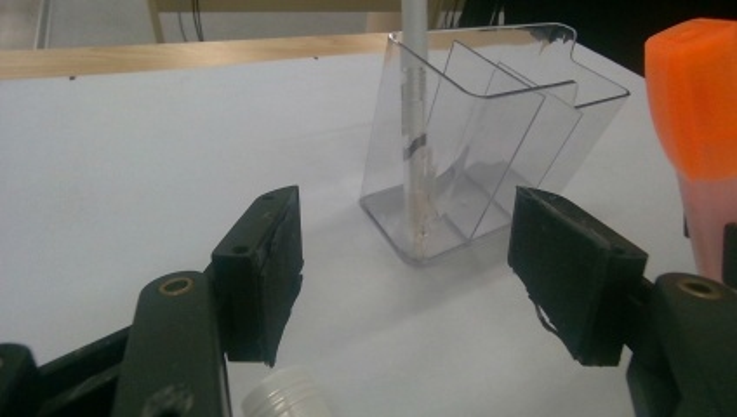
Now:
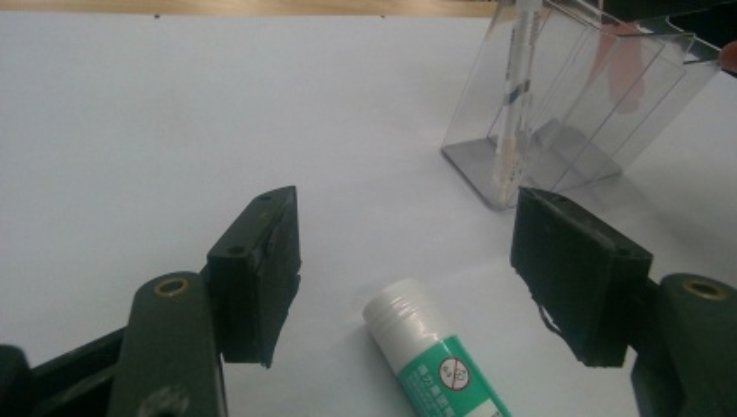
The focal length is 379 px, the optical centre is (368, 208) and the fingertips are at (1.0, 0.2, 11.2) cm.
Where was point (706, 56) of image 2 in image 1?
[598, 99]
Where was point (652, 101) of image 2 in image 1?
[555, 144]
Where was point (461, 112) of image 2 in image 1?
[372, 163]
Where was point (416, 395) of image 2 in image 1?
out of view
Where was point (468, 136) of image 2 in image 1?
[386, 183]
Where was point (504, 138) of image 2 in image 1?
[410, 192]
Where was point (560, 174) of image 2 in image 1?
[480, 215]
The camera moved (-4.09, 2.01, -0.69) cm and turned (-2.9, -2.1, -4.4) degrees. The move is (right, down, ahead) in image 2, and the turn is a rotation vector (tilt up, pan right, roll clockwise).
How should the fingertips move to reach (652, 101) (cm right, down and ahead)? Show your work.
In image 1: (555, 144)
Lens distortion: small
With the camera's turn undone = (555, 144) rotated by (2.9, 2.1, 4.4) degrees = (580, 138)
Parallax in x = 580 − 652 = -72 px
Pixels from centre = 580 − 368 = 212 px
Depth = (focal length × move right − pixels from centre × move ahead) ÷ parallax = (379 × (-4.09) − 212 × (-0.69)) ÷ (-72) = (-1550.11 − (-146.28)) ÷ (-72) = -1403.83 ÷ (-72) = 19.5 cm
Right of the camera ≈ 14.8 cm
Down from the camera ≈ -5.6 cm
Offset = (right, down, depth) − fingertips = (14.8, -5.6, 19.5) − (1.0, 0.2, 11.2) = (13.8, -5.8, 8.3) cm
If I closed now, would that point be between the fingertips? no
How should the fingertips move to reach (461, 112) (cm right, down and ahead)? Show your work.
In image 1: (372, 163)
Lens distortion: small
With the camera's turn undone = (372, 163) rotated by (2.9, 2.1, 4.4) degrees = (390, 144)
Parallax in x = 390 − 461 = -71 px
Pixels from centre = 390 − 368 = 22 px
Depth = (focal length × move right − pixels from centre × move ahead) ÷ parallax = (379 × (-4.09) − 22 × (-0.69)) ÷ (-71) = (-1550.11 − (-15.18)) ÷ (-71) = -1534.93 ÷ (-71) = 21.6 cm
Right of the camera = (x − centre x) × depth ÷ focal length = (461 − 368) × 21.6 ÷ 379 = 5.3 cm
Down from the camera = (y − centre y) × depth ÷ focal length = (112 − 208) × 21.6 ÷ 379 = -5.5 cm
Offset = (right, down, depth) − fingertips = (5.3, -5.5, 21.6) − (1.0, 0.2, 11.2) = (4.3, -5.7, 10.4) cm
If I closed now, would that point be between the fingertips? no
